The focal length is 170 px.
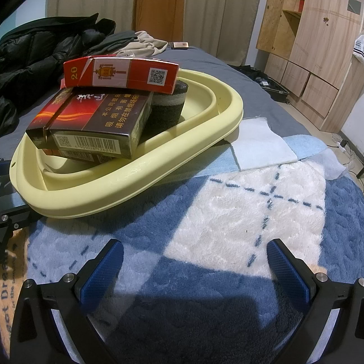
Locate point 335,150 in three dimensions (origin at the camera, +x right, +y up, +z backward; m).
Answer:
(1.321, 0.302, -1.067)

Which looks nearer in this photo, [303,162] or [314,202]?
[314,202]

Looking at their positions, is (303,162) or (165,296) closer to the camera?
(165,296)

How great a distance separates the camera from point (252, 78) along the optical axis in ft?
4.718

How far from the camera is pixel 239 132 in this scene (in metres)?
0.194

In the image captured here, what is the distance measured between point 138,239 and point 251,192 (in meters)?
0.098

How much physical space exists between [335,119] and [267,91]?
758 mm

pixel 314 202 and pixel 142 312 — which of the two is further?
pixel 314 202

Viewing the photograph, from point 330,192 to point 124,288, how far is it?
20.7 centimetres

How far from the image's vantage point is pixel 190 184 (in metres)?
0.145

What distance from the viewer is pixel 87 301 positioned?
6.2 centimetres

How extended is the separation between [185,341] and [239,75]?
0.469 metres

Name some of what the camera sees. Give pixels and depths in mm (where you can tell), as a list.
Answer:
- red box (123,74)
- white cloth (263,142): 180 mm
- basin (143,174): 105 mm
- dark box (95,123)

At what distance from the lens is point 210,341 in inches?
2.92

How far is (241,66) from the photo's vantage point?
1.820 m

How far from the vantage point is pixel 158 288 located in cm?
9.8

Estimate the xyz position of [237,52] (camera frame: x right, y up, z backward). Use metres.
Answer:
(0.647, 1.625, -1.666)

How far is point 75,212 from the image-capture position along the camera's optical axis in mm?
94
